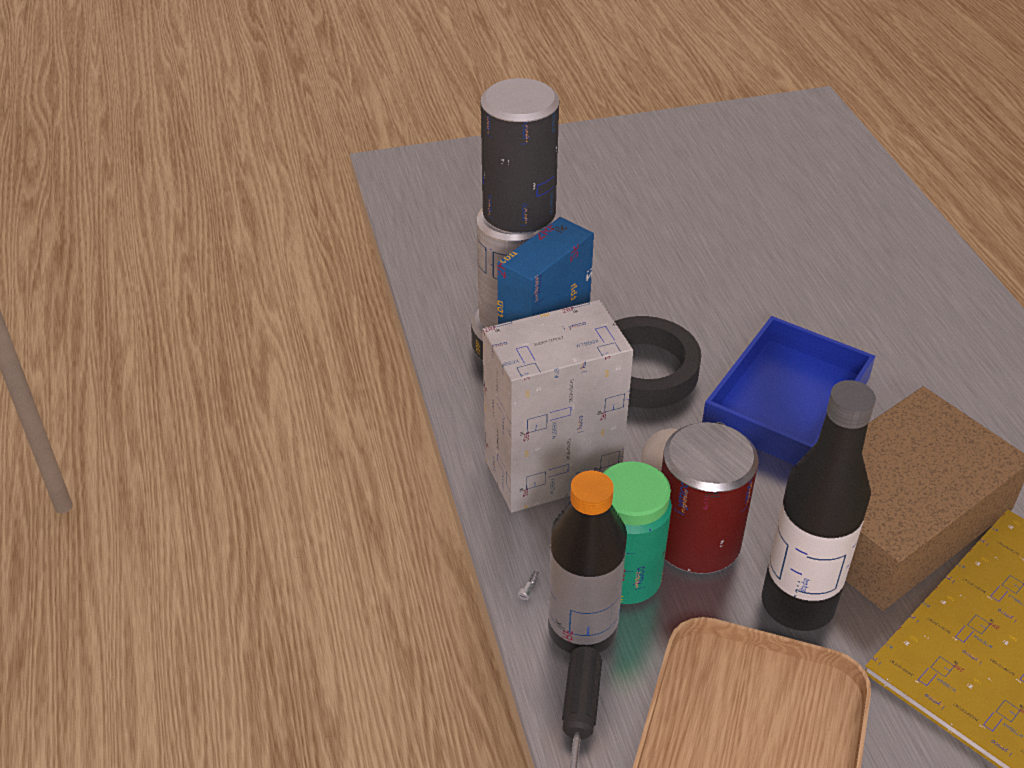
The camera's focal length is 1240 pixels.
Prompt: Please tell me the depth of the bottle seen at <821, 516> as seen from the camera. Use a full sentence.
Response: The picture puts the bottle seen at <821, 516> at a depth of 88.6 centimeters.

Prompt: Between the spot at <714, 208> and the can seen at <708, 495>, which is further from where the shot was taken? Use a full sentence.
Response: Looking at the can seen at <708, 495> and the spot at <714, 208>, the one further back is the spot at <714, 208>.

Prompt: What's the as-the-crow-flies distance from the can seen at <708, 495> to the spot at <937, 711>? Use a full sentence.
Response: The segment joining the can seen at <708, 495> and the spot at <937, 711> has a length of 23.0 centimeters.

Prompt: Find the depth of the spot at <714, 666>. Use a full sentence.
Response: The depth of the spot at <714, 666> is 95.2 centimeters.

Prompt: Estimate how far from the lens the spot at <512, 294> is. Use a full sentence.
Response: Looking through the camera, the spot at <512, 294> is about 104.1 centimeters away.

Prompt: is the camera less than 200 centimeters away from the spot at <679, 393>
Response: Yes

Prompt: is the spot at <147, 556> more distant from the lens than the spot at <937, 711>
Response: Yes

